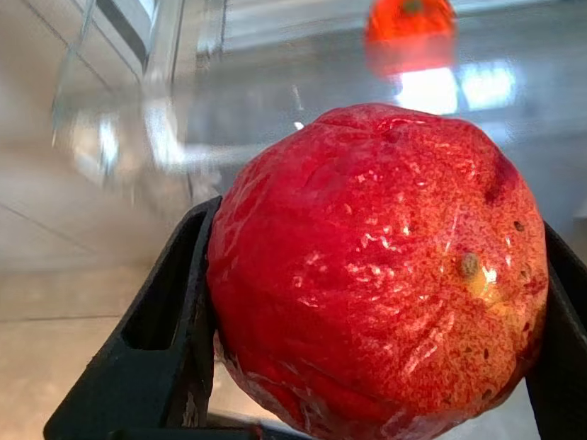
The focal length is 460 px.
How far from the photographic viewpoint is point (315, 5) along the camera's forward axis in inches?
19.74

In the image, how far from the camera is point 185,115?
1.252 ft

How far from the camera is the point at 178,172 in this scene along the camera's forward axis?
404mm

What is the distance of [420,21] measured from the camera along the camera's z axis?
395 mm

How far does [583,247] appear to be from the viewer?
1.082 metres

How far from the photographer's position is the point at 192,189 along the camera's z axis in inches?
15.89

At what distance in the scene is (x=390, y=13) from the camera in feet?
1.311

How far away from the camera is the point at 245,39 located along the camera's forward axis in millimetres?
539

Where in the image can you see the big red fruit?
[377, 275]
